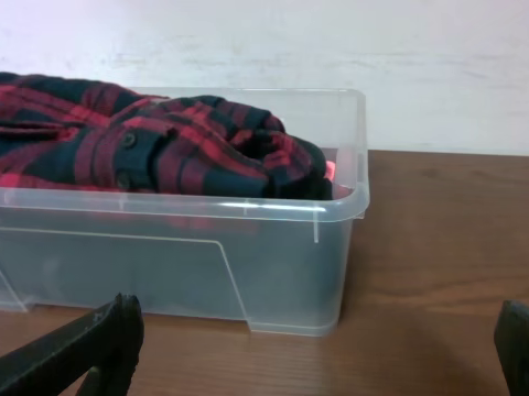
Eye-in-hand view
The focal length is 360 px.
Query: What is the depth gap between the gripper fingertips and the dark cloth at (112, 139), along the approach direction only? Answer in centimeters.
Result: About 14 centimeters along the axis.
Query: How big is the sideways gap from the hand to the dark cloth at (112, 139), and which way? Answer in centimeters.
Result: Estimate: 12 centimeters to the left.
